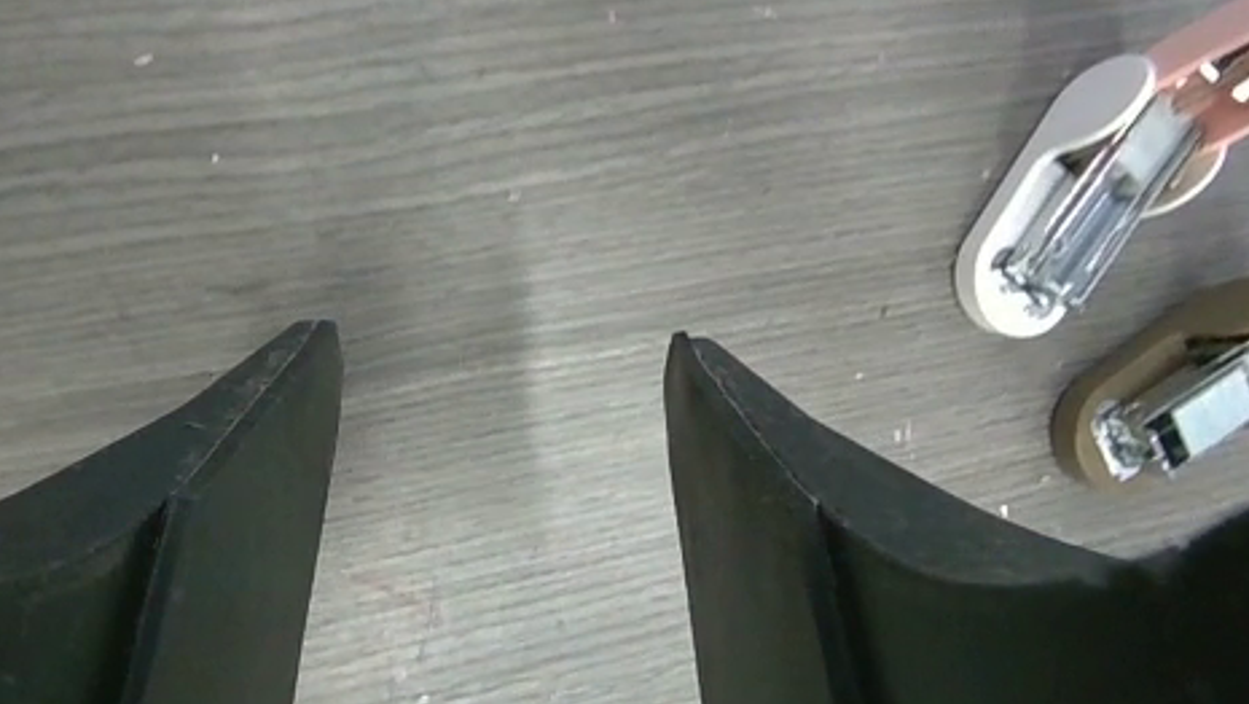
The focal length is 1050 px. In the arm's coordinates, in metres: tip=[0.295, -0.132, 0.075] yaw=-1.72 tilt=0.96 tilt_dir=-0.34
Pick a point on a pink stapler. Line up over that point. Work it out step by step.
Pink stapler: pixel (1137, 133)
Where the gripper would land: (420, 331)
Offset right in the picture ≈ 0.154 m
Offset up in the picture ≈ 0.043 m
Picture right, in the arm's axes = (cos(yaw), sin(yaw)) = (cos(-1.72), sin(-1.72)) = (-0.149, -0.989)
Picture up, in the arm's axes = (-sin(yaw), cos(yaw)) = (0.989, -0.149)
Move = offset right * picture right + offset up * picture up = 0.154 * (-0.149, -0.989) + 0.043 * (0.989, -0.149) = (0.020, -0.159) m
New position = tip + move = (0.295, -0.132) + (0.020, -0.159) = (0.315, -0.291) m
Distance to move = sqrt(0.020^2 + (-0.159)^2) = 0.160 m
Lined up to begin with (within 0.02 m)? 0.160 >= 0.02, so no
